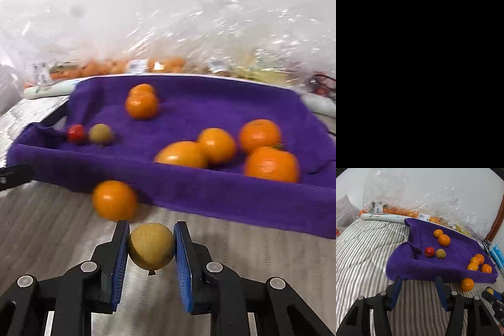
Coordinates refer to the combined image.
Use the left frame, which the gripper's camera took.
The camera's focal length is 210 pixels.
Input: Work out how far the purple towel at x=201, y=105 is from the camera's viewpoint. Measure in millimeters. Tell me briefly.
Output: Roughly 285 mm from the viewpoint.
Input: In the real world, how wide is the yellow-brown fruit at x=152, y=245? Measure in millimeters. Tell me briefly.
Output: Roughly 26 mm.
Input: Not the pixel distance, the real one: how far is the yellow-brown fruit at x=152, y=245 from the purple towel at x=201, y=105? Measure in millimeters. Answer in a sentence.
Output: I'd say 239 mm.
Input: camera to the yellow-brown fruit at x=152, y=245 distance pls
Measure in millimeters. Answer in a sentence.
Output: It's 101 mm away.
